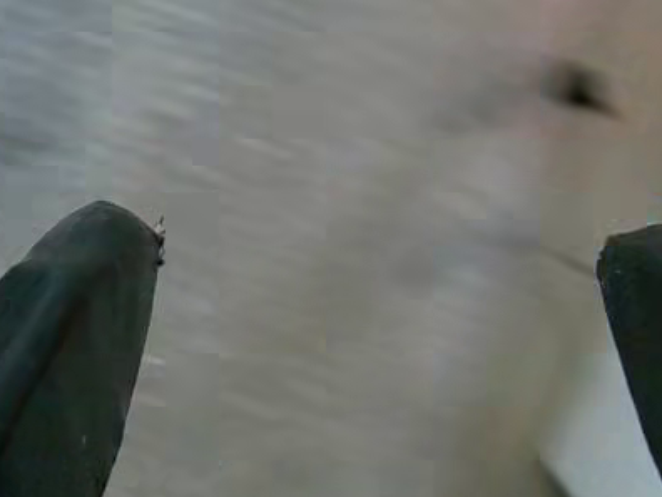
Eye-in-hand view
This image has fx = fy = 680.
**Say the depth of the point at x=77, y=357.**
From the viewpoint of this photo, the point at x=77, y=357 is 6.9 centimeters away.

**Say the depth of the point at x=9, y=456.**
From the viewpoint of this photo, the point at x=9, y=456 is 5.9 centimeters away.

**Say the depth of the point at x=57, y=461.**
From the viewpoint of this photo, the point at x=57, y=461 is 6.7 centimeters away.

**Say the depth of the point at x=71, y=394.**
From the viewpoint of this photo, the point at x=71, y=394 is 6.8 centimeters away.

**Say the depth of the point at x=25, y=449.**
From the viewpoint of this photo, the point at x=25, y=449 is 6.1 centimeters away.

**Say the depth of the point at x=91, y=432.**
From the viewpoint of this photo, the point at x=91, y=432 is 7.5 centimeters away.

